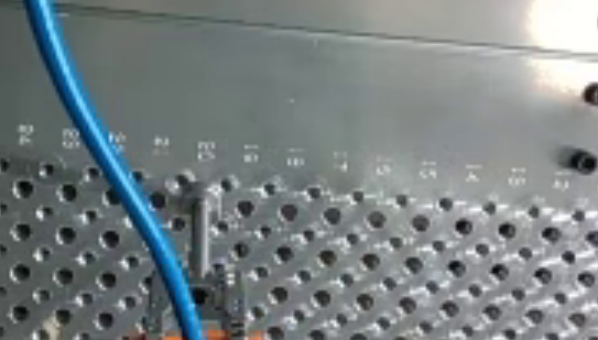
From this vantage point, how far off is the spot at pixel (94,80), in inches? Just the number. 16.9
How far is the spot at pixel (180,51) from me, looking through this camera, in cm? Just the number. 42.9
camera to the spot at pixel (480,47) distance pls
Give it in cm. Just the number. 44.1
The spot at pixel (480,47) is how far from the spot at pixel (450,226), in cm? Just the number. 8.0
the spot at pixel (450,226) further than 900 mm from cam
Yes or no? No
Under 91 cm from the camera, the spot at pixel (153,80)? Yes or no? Yes
